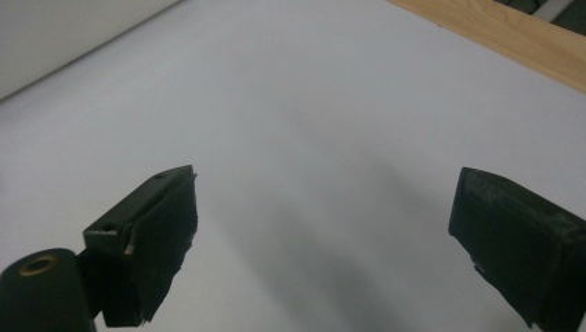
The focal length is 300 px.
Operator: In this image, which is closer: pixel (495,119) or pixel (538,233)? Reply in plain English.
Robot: That's pixel (538,233).
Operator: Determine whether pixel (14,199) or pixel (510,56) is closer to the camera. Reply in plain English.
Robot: pixel (14,199)
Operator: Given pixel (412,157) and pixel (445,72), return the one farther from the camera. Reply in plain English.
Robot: Pixel (445,72), I'd say.
